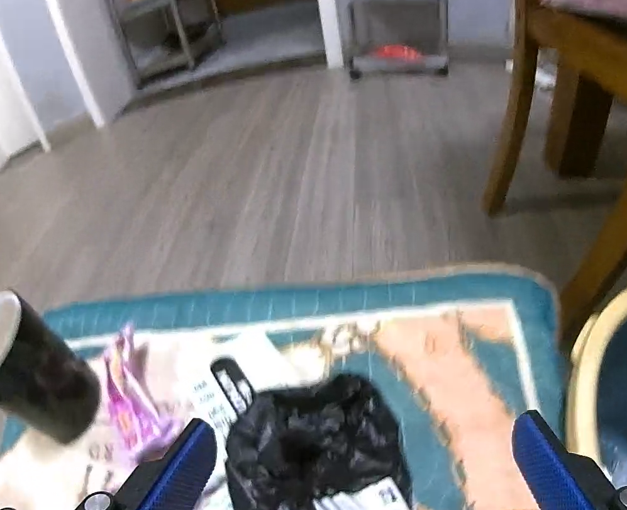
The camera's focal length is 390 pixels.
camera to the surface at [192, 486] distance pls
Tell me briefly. About 0.086 m from the camera.
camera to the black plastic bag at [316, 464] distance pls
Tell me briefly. About 0.165 m from the camera.
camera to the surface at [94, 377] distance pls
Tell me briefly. About 0.294 m from the camera.
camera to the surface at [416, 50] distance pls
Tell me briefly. About 1.226 m from the camera.
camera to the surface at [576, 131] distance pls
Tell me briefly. About 0.634 m from the camera.
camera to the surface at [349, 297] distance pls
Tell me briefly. About 0.303 m from the camera.
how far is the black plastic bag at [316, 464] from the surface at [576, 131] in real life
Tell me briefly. 0.796 m
